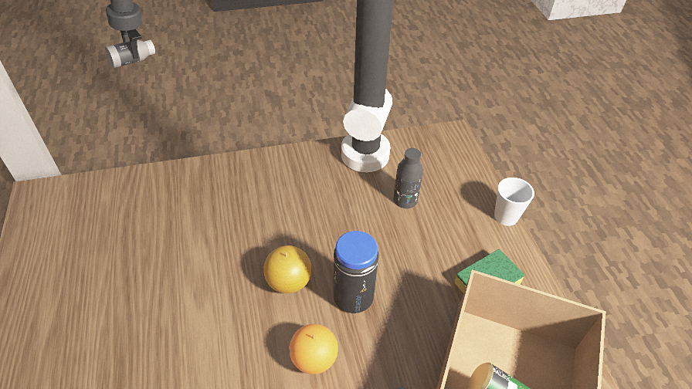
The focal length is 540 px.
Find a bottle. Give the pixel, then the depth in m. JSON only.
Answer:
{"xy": [408, 179], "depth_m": 1.016}

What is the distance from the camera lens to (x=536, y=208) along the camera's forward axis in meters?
2.035

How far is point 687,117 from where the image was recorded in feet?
7.905

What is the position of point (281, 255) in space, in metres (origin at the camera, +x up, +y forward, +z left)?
(-0.101, 0.908, 0.108)

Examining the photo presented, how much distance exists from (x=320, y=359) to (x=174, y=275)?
12.74 inches

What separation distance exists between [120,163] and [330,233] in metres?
1.413

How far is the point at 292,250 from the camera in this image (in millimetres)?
917

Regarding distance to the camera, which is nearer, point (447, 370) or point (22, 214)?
point (447, 370)

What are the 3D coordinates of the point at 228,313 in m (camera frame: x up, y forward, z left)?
(-0.201, 0.917, 0.199)

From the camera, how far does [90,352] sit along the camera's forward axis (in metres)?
0.866

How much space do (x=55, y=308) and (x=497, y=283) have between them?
729 millimetres

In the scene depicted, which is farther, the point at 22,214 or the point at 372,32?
the point at 22,214

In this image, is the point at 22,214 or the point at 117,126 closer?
the point at 22,214

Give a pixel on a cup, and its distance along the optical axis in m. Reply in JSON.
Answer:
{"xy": [515, 194], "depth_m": 1.056}

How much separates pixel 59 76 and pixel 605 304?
2.449 metres

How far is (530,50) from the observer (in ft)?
8.950

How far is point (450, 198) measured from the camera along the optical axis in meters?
1.100

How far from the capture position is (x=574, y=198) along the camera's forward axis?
2074 millimetres

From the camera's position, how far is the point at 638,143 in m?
2.291

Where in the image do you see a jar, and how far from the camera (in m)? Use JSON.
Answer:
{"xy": [354, 271], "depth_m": 0.825}
